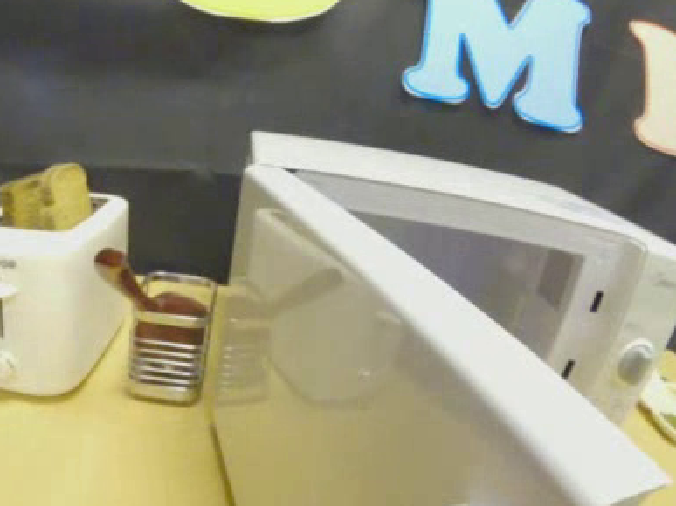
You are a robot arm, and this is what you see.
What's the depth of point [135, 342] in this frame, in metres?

Around 0.492 m

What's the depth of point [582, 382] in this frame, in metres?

Around 0.541 m

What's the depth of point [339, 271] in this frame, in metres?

Around 0.252 m

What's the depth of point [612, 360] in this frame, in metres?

Around 0.513 m

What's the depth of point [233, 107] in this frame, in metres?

Around 0.832 m

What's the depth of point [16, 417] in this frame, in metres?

Around 0.400 m

